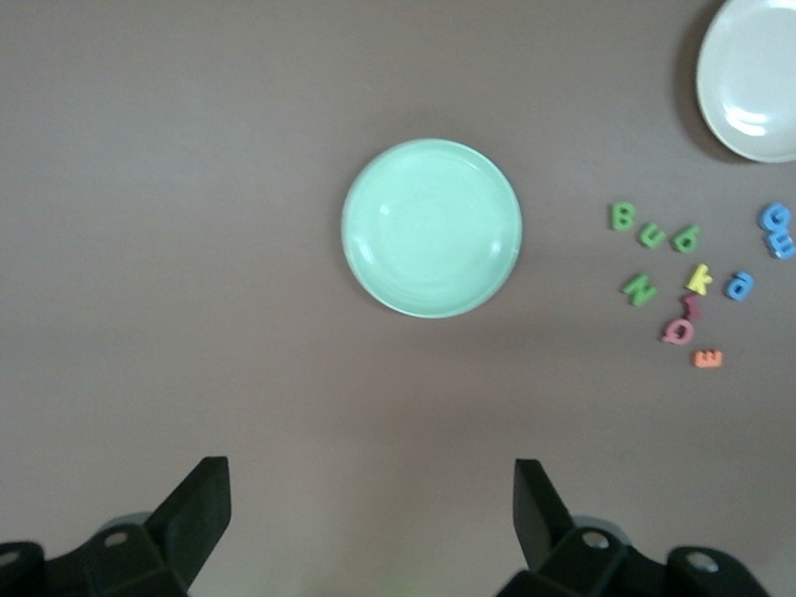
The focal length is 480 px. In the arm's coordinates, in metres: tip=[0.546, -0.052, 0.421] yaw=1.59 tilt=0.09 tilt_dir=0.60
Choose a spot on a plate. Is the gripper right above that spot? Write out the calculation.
Plate: at (432, 220)
Going straight down, the gripper lands at: (375, 298)
Error right in the picture ≈ 0.069 m
Error up in the picture ≈ 0.091 m
Picture right, in the arm's axes = (cos(yaw), sin(yaw)) = (cos(1.59), sin(1.59)) = (-0.019, 1.000)
Picture up, in the arm's axes = (-sin(yaw), cos(yaw)) = (-1.000, -0.019)
Move = error right × picture right + error up × picture up = 0.069 × (-0.019, 1.000) + 0.091 × (-1.000, -0.019) = (-0.092, 0.067) m
Target = tip + move = (0.546, -0.052) + (-0.092, 0.067) = (0.454, 0.015) m
Length of the move = √((-0.092)² + 0.067²) = 0.114 m
Lined up (within 0.02 m)? 0.114 ≥ 0.02, so no
